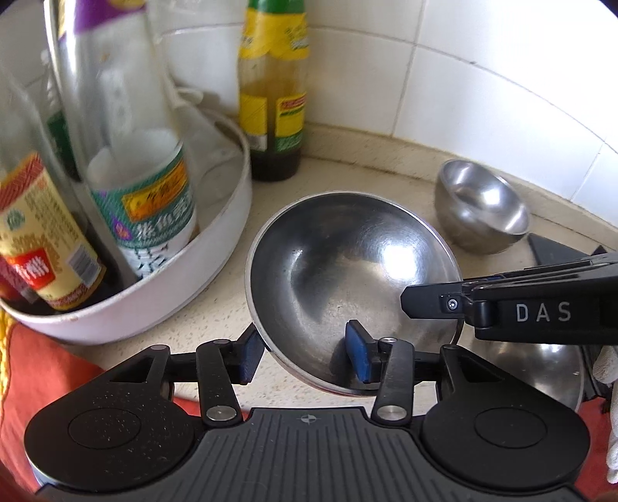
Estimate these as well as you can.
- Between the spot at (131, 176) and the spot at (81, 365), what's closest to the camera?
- The spot at (131, 176), I think.
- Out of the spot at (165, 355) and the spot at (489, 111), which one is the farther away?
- The spot at (489, 111), it's more distant.
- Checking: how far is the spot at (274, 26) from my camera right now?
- The camera is 18.4 centimeters from the spot at (274, 26).
